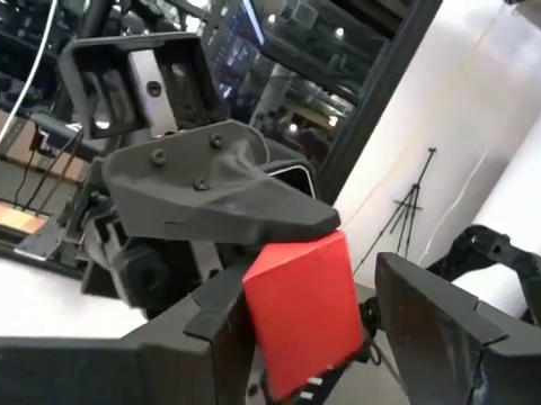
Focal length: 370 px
Estimate the true distance between point x=443, y=173 and point x=331, y=20. Use metres. Format: JSON
Answer:
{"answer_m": 1.58}
Estimate the true distance between point x=151, y=326 and point x=433, y=46. Use metres. Format: JSON
Answer:
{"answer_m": 3.25}
Estimate the true distance between point x=408, y=213 and point x=205, y=81. Use metres. Format: JSON
Answer:
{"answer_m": 3.24}
I want the one farther from the camera, point x=162, y=230 or point x=433, y=46. Format: JSON
Answer:
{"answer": "point x=433, y=46"}
From the camera, how far is point x=151, y=326, in metres? Format: JSON
Answer:
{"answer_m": 0.06}
Find the depth of point x=331, y=20. Use metres. Format: JSON
Answer:
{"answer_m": 2.97}
Pick the farther one: point x=205, y=81 or point x=408, y=213. Format: JSON
Answer:
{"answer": "point x=408, y=213"}
Depth estimate for point x=443, y=173, please. Use metres. Format: JSON
Answer:
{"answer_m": 3.08}
